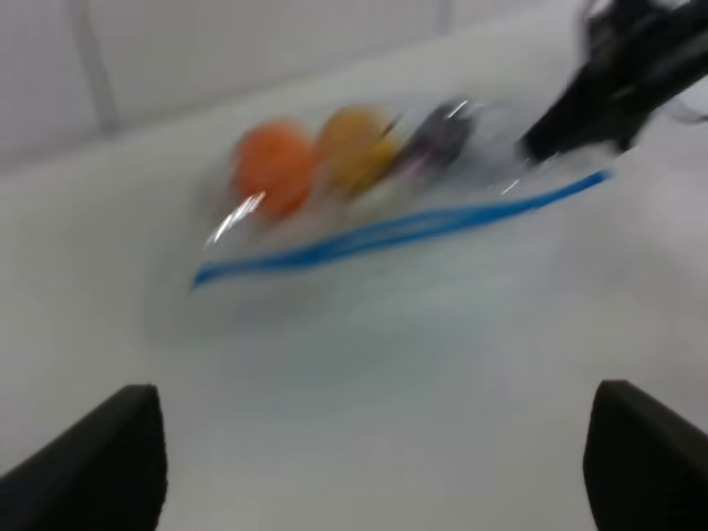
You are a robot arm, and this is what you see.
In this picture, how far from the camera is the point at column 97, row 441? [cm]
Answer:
The camera is 9.8 centimetres from the point at column 97, row 441.
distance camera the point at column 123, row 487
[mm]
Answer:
It's roughly 105 millimetres from the lens.
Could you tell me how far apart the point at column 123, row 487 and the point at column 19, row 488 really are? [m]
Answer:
It comes to 0.021 metres.
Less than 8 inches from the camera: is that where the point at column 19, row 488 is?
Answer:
yes
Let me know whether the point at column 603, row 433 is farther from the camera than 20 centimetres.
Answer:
no
